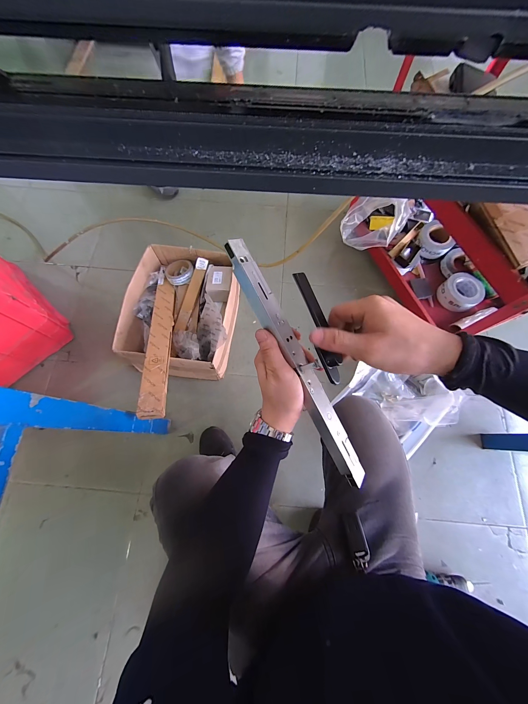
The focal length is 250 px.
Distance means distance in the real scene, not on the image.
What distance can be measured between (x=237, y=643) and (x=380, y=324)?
1.498ft

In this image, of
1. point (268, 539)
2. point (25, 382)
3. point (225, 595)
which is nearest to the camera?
point (225, 595)

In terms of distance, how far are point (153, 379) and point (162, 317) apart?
0.761ft

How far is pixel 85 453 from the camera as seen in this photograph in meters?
0.846

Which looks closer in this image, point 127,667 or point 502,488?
point 127,667

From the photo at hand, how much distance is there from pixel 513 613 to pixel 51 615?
1331 millimetres

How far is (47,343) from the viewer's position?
883 mm

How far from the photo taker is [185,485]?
364 millimetres

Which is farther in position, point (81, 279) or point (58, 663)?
point (81, 279)

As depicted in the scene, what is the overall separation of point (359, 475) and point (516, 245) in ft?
2.139

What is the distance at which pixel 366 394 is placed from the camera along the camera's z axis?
882 mm

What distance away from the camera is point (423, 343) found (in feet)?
0.788

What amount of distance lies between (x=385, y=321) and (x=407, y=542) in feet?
1.512

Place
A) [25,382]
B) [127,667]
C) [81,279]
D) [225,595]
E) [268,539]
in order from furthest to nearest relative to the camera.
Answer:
[81,279] > [25,382] > [268,539] > [225,595] > [127,667]

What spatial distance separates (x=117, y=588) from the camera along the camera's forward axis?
0.767m

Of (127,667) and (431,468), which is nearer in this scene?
(127,667)

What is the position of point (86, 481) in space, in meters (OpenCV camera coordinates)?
(-0.579, 0.423, 0.829)

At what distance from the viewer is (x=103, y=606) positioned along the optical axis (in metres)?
0.762

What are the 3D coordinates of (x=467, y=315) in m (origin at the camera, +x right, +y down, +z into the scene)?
(0.752, -0.136, 0.938)

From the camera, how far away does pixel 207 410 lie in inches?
35.23

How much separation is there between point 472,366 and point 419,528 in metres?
0.840

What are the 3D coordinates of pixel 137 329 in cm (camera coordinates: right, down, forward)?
(-43.7, -7.6, 87.7)

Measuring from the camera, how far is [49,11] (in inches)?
3.82
